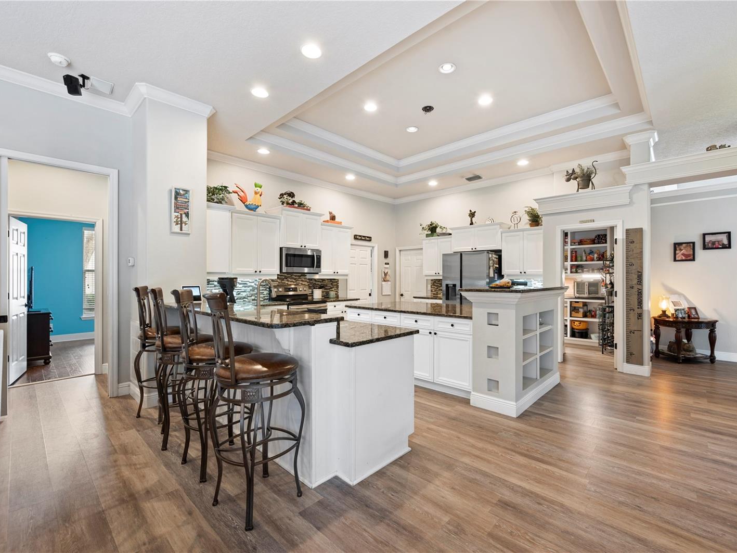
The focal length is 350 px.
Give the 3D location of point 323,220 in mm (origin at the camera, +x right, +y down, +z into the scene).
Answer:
(-834, -1052, 6726)

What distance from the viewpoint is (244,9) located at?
2534 millimetres

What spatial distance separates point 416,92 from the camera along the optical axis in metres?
4.10

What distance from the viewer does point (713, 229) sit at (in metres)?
5.17

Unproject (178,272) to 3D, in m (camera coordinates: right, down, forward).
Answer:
(-1.95, -0.04, 3.76)

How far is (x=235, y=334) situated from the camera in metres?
2.88

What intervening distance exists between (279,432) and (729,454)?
316cm

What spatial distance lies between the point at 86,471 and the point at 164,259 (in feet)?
6.42

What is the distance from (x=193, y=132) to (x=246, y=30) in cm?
149

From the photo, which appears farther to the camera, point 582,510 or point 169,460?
point 169,460

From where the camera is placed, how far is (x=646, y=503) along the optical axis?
187cm

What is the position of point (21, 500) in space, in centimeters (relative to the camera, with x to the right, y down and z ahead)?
(-191, 124, 206)

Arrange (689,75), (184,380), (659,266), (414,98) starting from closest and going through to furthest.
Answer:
(184,380)
(689,75)
(414,98)
(659,266)

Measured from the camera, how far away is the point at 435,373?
382 cm

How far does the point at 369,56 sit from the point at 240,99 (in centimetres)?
155

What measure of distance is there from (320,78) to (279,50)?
1.58 ft

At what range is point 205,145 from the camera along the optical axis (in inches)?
155

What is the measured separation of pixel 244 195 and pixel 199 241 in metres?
1.61

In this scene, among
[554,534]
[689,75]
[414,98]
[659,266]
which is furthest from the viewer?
[659,266]

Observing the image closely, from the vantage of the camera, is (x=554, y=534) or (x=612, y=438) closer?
(x=554, y=534)

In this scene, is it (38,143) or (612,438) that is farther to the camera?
(38,143)

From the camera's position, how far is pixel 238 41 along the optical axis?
2879 millimetres

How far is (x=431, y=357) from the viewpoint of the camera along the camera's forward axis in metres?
3.85
